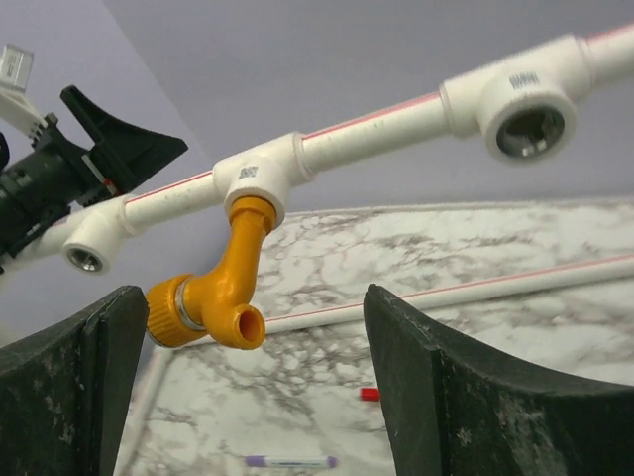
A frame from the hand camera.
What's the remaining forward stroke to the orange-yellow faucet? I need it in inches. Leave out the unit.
1.3
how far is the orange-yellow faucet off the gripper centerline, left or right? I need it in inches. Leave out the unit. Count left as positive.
1.1
